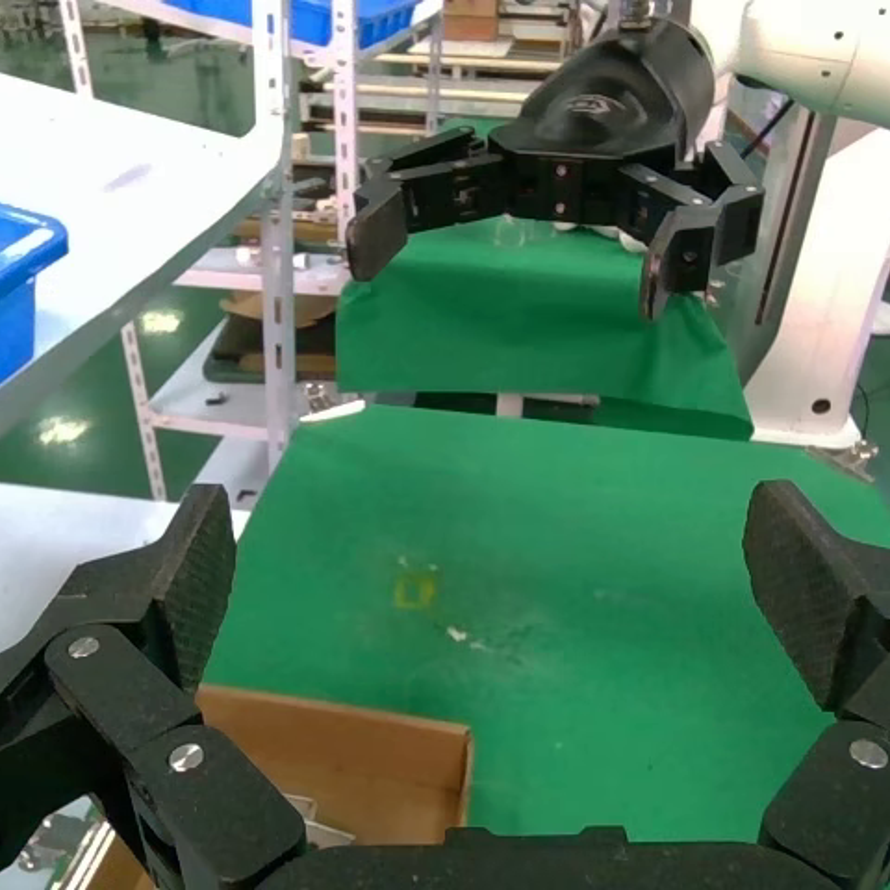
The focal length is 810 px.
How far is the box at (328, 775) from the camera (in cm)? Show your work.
Real size ≈ 7.5 cm
Edges: (321, 822), (340, 705)
Size in pixels = √((340 − 321)² + (822 − 705)²) = 119 px
Depth = focal length × real size ÷ size in pixels = 810 × 7.5 ÷ 119 = 51.1 cm
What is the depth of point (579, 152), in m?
0.33
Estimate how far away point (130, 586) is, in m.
0.12
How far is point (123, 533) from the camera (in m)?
0.91
